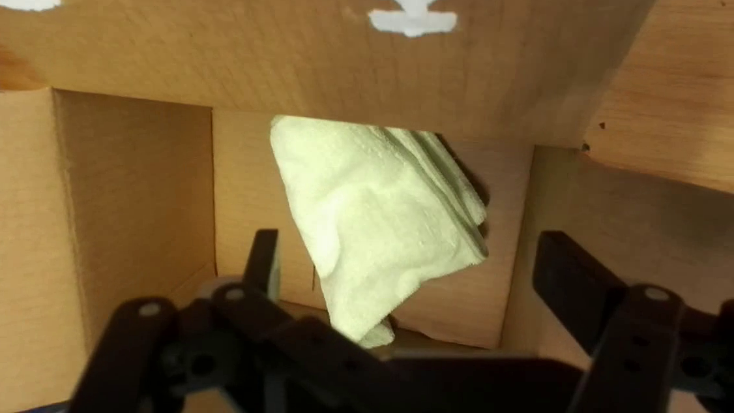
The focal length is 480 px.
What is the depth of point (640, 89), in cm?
32.0
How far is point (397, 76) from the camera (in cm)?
17.7
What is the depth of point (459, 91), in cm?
17.6
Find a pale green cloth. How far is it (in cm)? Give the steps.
Pixel: (382, 204)
Opposite edges: (303, 240), (479, 177)
Apparent span = √((479 − 303)² + (240 − 177)²) = 187 px
Real span ≈ 15.2 cm
Depth = focal length × real span / apparent span = 480 × 15.2 / 187 = 39.0 cm
